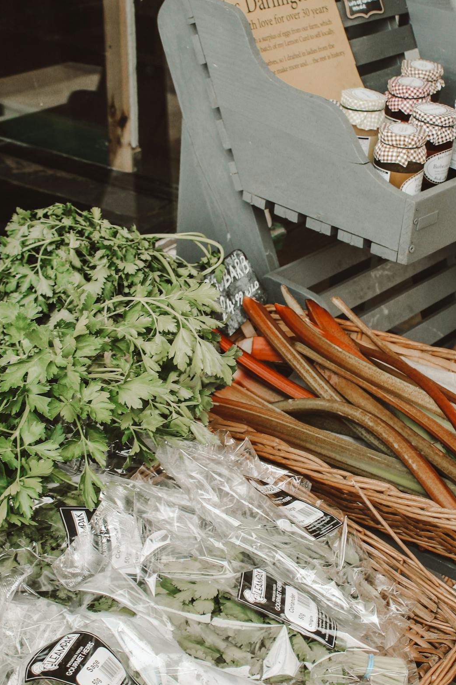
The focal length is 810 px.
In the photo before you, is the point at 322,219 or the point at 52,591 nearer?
the point at 52,591

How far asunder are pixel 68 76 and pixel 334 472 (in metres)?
1.79

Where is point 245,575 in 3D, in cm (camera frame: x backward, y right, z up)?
(-115, 3, -33)

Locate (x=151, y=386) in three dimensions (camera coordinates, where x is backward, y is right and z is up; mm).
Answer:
(-1287, -121, -69)

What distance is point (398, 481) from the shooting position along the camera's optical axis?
1498 millimetres

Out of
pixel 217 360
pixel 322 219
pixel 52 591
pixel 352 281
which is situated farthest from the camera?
pixel 352 281

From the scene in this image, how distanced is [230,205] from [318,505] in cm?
86

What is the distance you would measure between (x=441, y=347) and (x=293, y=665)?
124 centimetres

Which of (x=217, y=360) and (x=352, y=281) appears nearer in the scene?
(x=217, y=360)

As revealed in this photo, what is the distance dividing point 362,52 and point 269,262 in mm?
661

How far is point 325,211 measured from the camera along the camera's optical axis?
1725mm

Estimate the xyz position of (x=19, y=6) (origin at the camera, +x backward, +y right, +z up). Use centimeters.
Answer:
(-241, -62, 100)

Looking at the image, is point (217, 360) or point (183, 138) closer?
point (217, 360)

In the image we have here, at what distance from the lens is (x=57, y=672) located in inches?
40.1

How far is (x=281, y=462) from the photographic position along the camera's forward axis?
1519 mm

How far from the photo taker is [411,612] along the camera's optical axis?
1.33 meters

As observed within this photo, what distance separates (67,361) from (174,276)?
0.40 m

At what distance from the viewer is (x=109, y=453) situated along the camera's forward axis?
4.80ft

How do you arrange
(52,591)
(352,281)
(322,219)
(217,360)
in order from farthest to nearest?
(352,281) > (322,219) > (217,360) > (52,591)

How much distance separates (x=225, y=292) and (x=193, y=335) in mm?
500

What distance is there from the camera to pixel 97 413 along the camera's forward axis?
4.02 feet

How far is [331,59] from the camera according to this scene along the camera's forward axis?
2061 millimetres

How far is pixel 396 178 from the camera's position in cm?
168
